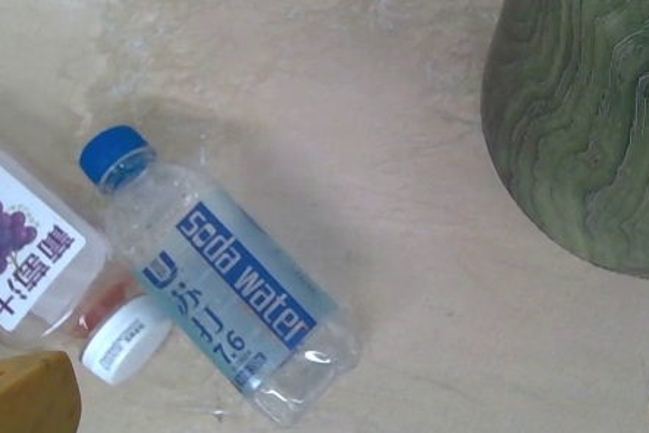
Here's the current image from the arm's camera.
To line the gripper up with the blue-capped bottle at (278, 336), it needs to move 4 cm left.
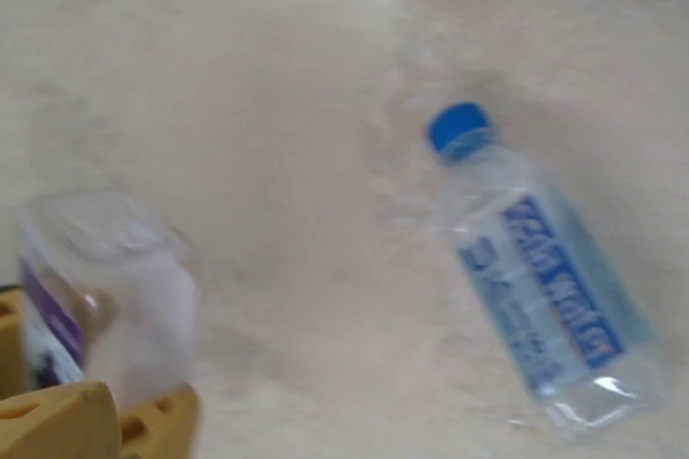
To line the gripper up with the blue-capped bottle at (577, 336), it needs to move 6 cm right.
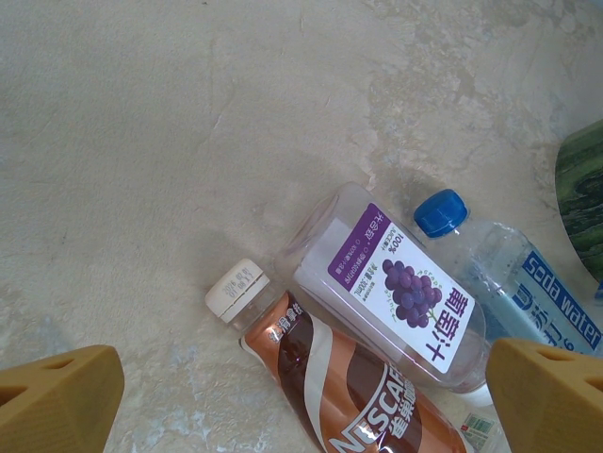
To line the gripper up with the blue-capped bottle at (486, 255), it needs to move 12 cm right.
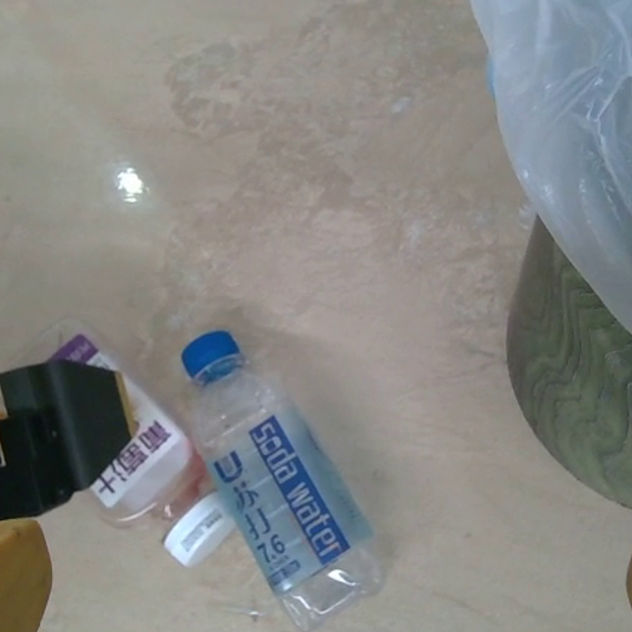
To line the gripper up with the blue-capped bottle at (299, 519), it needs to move 2 cm left.
